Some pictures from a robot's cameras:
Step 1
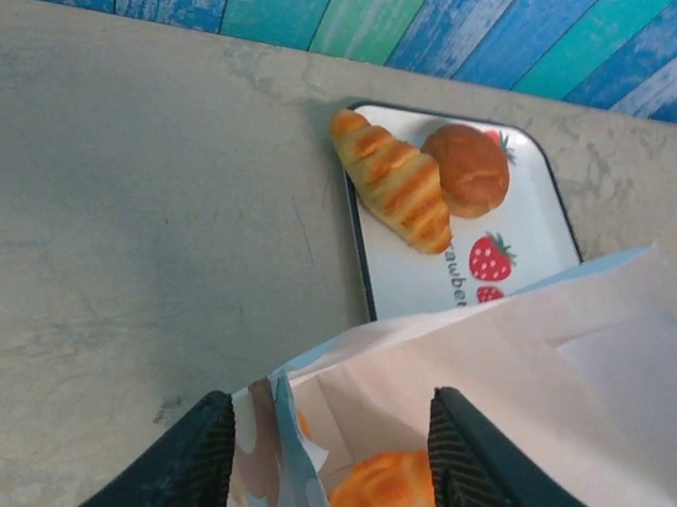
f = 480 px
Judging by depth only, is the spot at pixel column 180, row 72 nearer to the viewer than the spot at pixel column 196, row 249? nope
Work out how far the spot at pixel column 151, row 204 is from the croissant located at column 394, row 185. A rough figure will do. 193 mm
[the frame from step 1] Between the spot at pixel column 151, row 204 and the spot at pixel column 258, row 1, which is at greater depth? the spot at pixel column 258, row 1
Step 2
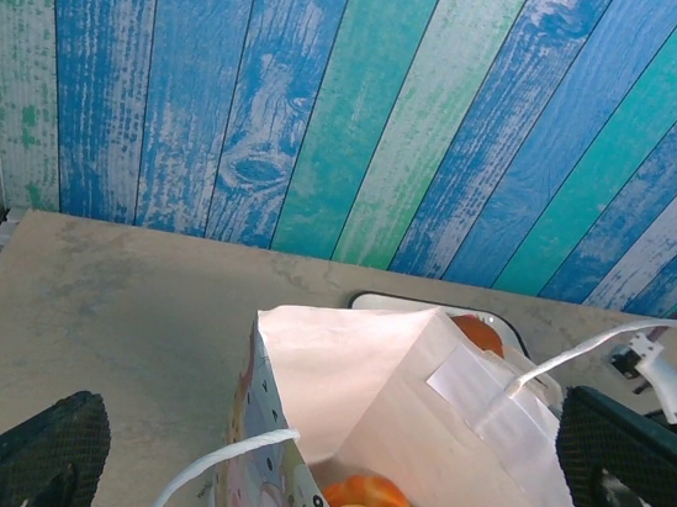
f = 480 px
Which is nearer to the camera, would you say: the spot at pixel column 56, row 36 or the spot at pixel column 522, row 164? the spot at pixel column 56, row 36
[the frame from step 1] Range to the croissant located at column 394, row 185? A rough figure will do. 397 mm
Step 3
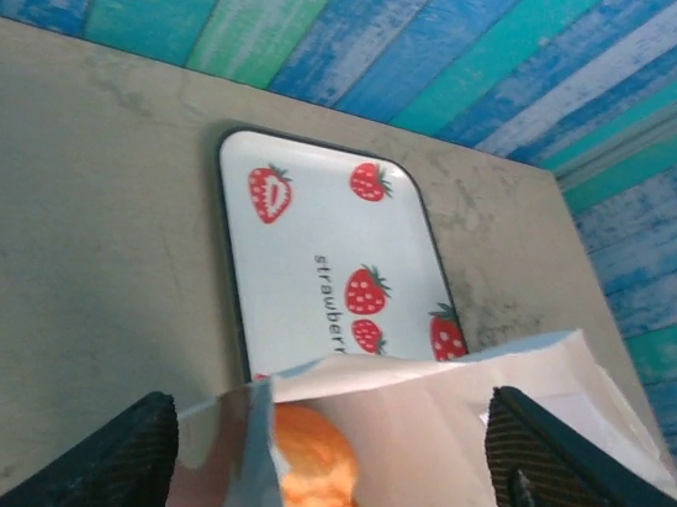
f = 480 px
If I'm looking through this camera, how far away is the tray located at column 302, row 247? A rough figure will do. 452 mm
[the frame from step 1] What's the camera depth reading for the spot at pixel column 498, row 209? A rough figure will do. 507 mm
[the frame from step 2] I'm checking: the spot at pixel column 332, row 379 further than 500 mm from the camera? nope
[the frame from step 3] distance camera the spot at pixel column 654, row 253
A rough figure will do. 819 mm
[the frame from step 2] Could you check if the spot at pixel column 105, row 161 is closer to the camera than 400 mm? nope
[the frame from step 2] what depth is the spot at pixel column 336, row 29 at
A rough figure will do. 524 mm
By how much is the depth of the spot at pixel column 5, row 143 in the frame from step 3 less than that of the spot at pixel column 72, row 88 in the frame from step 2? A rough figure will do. 199 mm
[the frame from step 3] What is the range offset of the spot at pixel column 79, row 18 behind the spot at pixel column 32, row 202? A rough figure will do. 77 mm
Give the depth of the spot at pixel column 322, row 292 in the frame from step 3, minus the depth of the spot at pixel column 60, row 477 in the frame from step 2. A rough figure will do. 363 mm
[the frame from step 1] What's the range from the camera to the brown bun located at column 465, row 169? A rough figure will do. 445 mm
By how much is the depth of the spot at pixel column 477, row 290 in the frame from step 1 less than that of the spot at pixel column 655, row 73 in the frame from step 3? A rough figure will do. 242 mm
